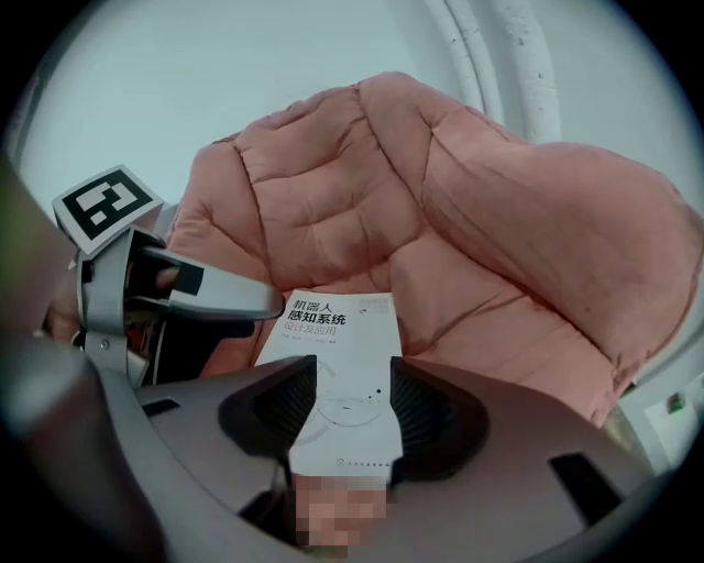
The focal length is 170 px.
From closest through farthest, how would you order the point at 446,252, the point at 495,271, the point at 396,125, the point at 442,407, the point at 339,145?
the point at 442,407 < the point at 495,271 < the point at 446,252 < the point at 396,125 < the point at 339,145

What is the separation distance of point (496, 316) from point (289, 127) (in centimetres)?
53.2

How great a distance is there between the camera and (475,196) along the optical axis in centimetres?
16.0

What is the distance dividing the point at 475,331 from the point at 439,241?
6.16 inches

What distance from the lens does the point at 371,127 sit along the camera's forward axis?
1.067ft

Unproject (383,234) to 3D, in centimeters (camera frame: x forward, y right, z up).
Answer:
(31.9, 6.0, 8.4)

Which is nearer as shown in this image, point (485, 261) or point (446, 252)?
point (485, 261)

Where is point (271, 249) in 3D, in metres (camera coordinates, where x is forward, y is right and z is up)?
(0.334, -0.176, 0.060)

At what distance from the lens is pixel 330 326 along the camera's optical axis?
0.783 ft

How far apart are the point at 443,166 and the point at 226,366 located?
420 mm

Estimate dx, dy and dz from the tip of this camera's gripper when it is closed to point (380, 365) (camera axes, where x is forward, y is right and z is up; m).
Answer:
(0.075, 0.039, -0.052)

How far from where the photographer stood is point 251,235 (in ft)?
1.053

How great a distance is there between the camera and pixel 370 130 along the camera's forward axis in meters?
0.330

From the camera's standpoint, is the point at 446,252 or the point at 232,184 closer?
the point at 446,252

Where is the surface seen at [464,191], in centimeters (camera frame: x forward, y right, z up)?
(17.5, 14.2, 10.9)

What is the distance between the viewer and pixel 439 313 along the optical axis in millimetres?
199

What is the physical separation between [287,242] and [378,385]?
1.017ft

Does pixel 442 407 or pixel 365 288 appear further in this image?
pixel 365 288

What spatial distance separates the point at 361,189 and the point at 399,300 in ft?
0.820

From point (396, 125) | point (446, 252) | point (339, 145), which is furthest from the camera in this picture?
point (339, 145)

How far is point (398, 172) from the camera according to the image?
0.315 metres

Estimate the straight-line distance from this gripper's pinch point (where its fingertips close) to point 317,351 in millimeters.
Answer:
115

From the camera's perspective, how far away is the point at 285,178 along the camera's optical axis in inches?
14.08

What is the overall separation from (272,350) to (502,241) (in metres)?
0.314

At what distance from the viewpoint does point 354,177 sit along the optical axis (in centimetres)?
34.0

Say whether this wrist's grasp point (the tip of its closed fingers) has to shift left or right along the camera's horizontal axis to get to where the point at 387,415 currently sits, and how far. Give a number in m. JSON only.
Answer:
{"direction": "right", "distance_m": 0.041}

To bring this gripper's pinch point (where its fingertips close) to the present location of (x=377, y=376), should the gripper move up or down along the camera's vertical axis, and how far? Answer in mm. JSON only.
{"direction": "down", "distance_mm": 60}
